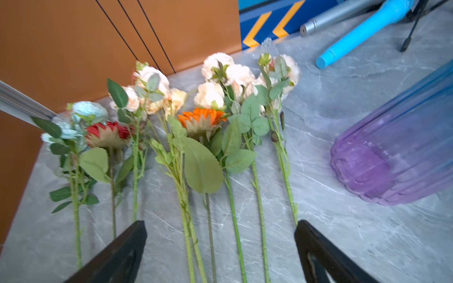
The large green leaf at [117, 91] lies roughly 12.4 in from the fingertips.
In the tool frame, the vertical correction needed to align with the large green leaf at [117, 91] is 1.1 in up.
